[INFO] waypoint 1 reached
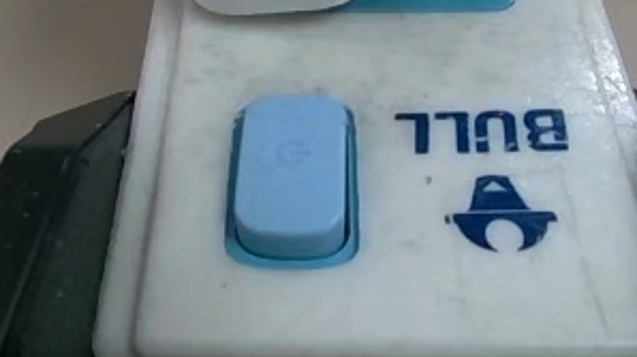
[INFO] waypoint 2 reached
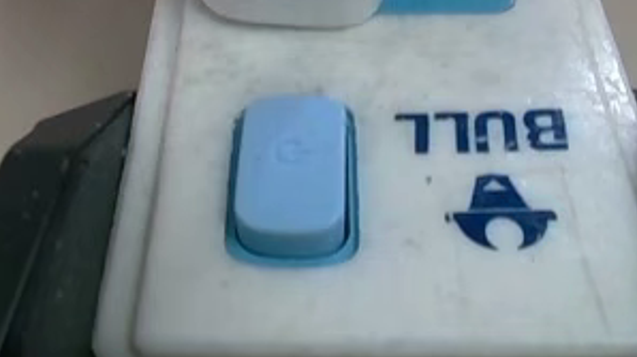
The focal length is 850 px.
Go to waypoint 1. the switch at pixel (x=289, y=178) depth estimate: 3 in
